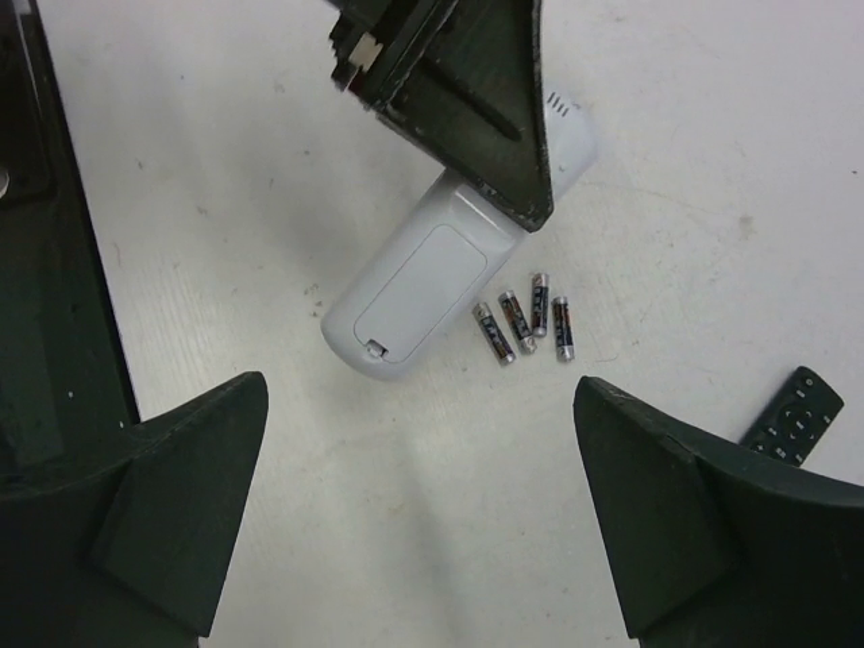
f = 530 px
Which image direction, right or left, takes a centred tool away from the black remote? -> left
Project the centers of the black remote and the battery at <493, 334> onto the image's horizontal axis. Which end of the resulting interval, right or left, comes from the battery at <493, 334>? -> left
